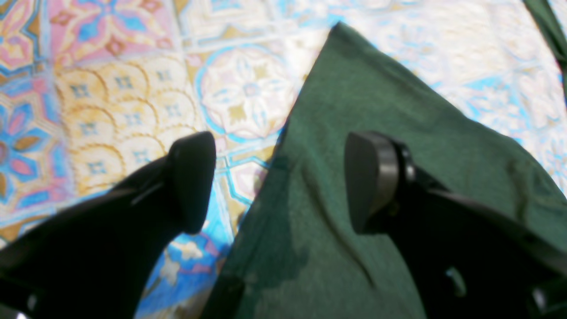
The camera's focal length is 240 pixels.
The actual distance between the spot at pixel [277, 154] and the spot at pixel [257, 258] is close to 8.3cm.
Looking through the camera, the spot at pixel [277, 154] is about 20.1cm away.
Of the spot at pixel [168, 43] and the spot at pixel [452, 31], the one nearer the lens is the spot at pixel [168, 43].
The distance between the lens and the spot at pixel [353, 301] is 20.2cm.
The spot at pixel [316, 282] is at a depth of 19.5cm.
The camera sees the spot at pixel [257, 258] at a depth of 18.4cm.
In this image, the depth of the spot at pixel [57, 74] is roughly 17.1cm.
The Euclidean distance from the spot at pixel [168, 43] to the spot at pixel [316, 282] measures 22.7cm.
